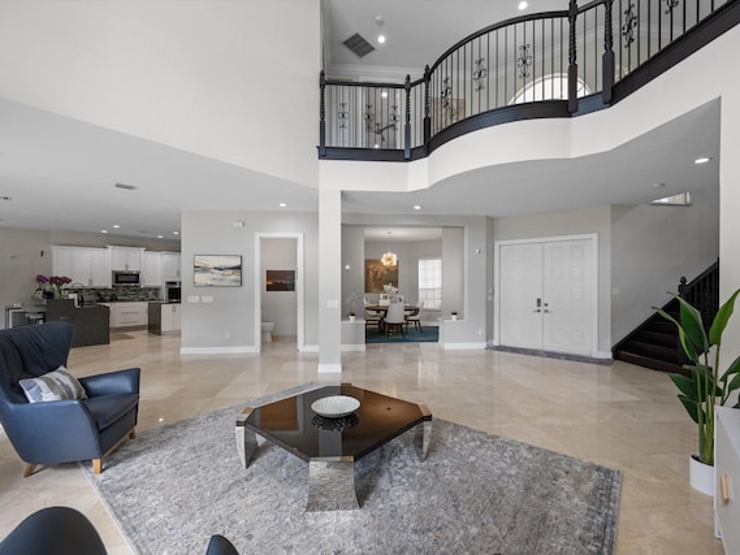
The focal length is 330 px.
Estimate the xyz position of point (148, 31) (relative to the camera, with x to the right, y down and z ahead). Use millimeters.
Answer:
(-2011, -2239, 3049)

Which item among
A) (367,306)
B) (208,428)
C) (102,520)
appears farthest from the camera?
(367,306)

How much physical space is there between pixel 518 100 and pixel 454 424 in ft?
19.3

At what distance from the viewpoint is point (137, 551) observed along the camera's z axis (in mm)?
1758

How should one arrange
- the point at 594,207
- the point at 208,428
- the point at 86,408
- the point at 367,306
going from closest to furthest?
the point at 86,408, the point at 208,428, the point at 594,207, the point at 367,306

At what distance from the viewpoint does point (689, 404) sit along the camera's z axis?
92.8 inches

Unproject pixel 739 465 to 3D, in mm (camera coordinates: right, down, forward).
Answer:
(1490, 760, 1345)

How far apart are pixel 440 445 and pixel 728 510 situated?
1741mm

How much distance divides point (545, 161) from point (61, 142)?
4778 millimetres

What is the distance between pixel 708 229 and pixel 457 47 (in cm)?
594

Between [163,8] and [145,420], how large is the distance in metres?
4.01

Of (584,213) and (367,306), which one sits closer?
(584,213)

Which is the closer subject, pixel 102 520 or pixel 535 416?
pixel 102 520

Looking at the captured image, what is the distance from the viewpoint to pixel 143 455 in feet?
8.89

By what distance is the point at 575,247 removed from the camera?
6275 millimetres

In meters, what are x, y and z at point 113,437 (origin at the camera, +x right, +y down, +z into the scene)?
(-1.99, 1.24, 2.60)

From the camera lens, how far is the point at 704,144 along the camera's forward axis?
3.25m

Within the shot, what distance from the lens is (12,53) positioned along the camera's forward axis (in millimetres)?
2371

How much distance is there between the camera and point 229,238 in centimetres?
643

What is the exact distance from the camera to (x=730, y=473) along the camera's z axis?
4.91 ft

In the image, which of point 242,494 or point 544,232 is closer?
point 242,494

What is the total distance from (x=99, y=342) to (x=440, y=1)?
9.18 m

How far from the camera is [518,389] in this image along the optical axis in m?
4.36
